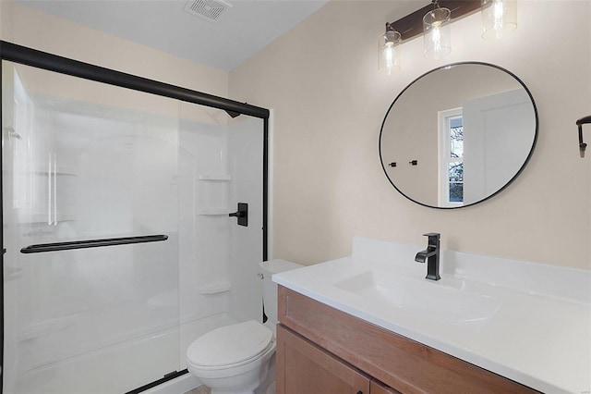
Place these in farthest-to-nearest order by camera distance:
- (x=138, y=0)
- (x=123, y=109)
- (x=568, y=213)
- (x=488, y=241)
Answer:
(x=123, y=109) → (x=138, y=0) → (x=488, y=241) → (x=568, y=213)

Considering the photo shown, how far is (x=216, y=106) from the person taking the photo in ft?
6.23

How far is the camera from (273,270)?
171cm

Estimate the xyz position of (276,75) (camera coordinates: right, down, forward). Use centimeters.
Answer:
(-14, -92, 209)

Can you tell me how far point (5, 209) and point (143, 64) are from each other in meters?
1.44

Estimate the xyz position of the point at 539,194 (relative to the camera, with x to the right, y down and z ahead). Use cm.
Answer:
(84, -1, 95)

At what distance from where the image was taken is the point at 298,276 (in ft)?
3.67

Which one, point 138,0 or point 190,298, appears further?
point 190,298

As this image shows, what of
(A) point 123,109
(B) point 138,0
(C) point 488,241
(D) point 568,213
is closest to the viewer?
(D) point 568,213

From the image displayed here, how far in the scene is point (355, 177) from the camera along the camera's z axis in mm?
1519

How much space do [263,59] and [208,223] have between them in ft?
4.74

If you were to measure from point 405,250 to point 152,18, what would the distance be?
2196mm

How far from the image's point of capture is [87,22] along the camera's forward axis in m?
1.96

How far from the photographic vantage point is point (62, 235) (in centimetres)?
187

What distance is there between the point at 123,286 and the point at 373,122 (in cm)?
211

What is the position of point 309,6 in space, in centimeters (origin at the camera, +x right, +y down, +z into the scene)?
(9, -119, 173)

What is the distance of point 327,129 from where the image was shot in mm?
1675

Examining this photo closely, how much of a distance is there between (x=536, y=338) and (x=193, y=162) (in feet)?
7.54

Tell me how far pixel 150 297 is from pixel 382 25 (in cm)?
240

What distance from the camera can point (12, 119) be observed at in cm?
160

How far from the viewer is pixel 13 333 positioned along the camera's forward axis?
1.58m

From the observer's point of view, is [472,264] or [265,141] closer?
[472,264]

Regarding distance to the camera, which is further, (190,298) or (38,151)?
(190,298)
